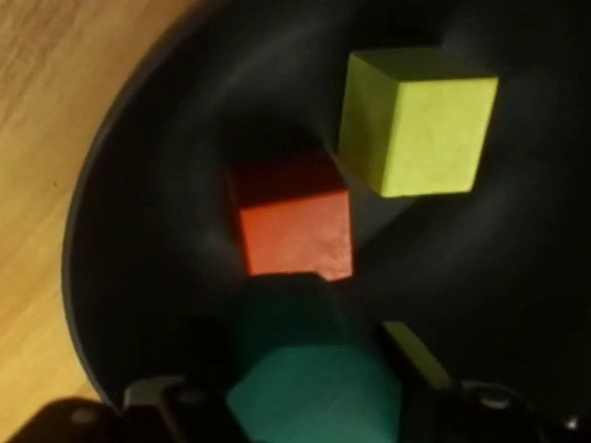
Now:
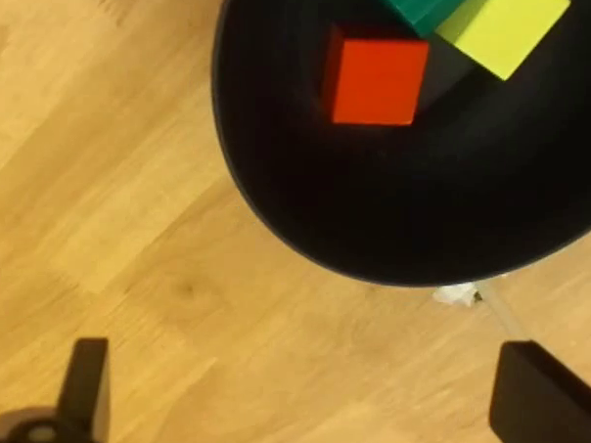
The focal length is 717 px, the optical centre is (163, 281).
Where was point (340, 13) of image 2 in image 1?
[245, 154]
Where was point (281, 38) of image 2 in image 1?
[173, 192]
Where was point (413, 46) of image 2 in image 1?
[339, 203]
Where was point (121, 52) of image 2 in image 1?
out of view
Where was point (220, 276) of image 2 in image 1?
hidden
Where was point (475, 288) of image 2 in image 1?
hidden
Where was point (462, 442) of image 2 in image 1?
out of view
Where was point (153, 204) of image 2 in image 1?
[48, 377]
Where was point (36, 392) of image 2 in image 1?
out of view
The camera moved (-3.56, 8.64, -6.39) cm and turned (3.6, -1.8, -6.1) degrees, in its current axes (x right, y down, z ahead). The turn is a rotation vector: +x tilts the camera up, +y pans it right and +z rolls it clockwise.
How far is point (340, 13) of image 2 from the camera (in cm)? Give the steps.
Match in image 1: (245, 154)
Lens distortion: small
Without the rotation = (245, 154) rotated by (-3.6, 1.8, 6.1) degrees = (278, 210)
Shift in y = 210 − 13 = 197 px
Pixels from centre = 210 − 281 = -71 px
Depth = (focal length × move down − pixels from centre × move ahead) ÷ shift = (717 × 8.64 − (-71) × (-6.39)) ÷ 197 = (6194.88 − 453.69) ÷ 197 = 5741.19 ÷ 197 = 29.1 cm
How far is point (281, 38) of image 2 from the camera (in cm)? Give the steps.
Match in image 1: (173, 192)
Lens distortion: small
Without the rotation = (173, 192) rotated by (-3.6, 1.8, 6.1) degrees = (202, 240)
Shift in y = 240 − 38 = 202 px
Pixels from centre = 240 − 281 = -41 px
Depth = (focal length × move down − pixels from centre × move ahead) ÷ shift = (717 × 8.64 − (-41) × (-6.39)) ÷ 202 = (6194.88 − 261.99) ÷ 202 = 5932.89 ÷ 202 = 29.4 cm
